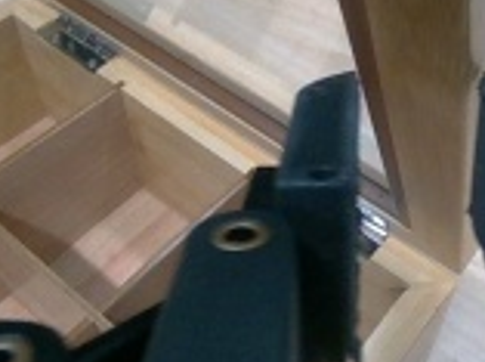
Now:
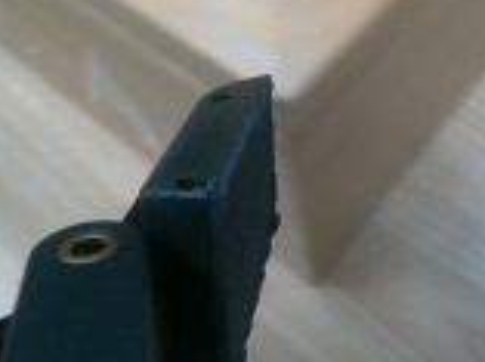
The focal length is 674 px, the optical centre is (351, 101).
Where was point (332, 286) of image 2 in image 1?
out of view
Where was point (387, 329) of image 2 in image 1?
out of view
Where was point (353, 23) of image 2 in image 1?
out of view
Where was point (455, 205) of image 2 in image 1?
out of view
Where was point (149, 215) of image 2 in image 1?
on the gripper
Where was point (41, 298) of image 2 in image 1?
on the gripper
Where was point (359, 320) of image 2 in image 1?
out of view
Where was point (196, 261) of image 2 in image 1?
on the gripper
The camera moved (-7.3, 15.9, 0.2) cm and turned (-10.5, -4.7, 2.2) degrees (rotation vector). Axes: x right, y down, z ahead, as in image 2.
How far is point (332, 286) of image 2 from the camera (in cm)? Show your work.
In image 1: out of view, so can't triangulate
Depth: about 17.8 cm
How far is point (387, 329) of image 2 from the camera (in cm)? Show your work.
In image 1: out of view, so can't triangulate
Depth: about 17.1 cm
